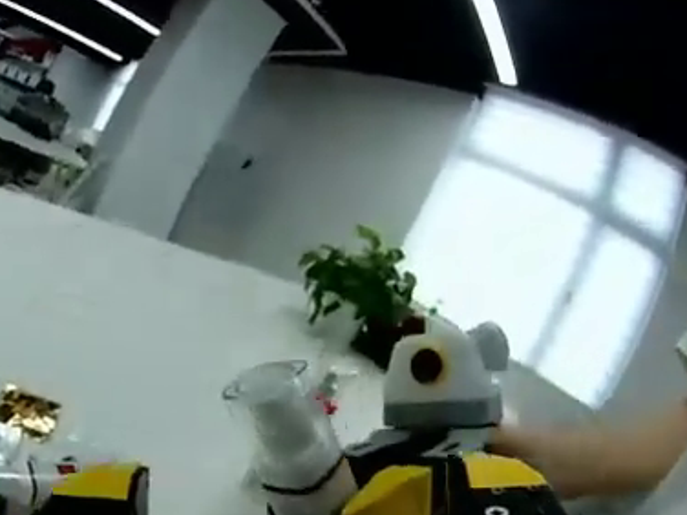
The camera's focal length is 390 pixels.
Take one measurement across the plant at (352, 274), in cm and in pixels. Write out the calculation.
Physical span ≈ 37.7 cm
Edge pixels: (303, 272), (414, 277)
Span in the image = √((414 - 303)² + (277 - 272)²) = 111 px
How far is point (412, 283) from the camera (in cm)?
126.7
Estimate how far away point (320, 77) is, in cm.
334.1
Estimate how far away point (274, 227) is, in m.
3.28
